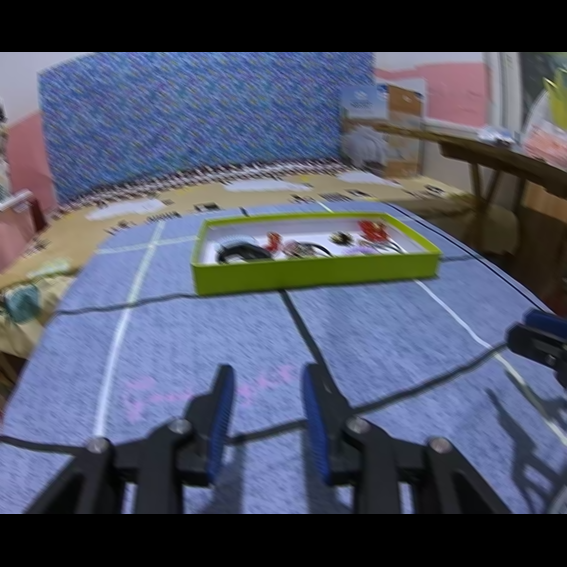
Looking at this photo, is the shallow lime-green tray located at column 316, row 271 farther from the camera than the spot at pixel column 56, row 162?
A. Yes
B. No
B
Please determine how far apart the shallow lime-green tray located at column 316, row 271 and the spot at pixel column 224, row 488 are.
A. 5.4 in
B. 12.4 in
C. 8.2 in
C
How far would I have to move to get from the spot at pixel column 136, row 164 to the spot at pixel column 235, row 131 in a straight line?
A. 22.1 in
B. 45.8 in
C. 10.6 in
A
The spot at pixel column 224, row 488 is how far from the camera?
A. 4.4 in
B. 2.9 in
A
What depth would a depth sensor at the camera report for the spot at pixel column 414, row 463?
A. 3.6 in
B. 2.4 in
B
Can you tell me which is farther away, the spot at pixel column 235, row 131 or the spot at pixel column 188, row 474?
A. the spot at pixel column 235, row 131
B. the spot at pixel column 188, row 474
A
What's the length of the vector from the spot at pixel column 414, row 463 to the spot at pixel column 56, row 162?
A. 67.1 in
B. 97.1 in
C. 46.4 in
A
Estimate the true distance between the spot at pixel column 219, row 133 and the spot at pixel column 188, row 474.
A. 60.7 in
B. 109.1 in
A
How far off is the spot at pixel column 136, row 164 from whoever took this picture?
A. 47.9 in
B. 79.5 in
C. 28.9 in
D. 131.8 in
A
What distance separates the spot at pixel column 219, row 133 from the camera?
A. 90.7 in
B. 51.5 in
B
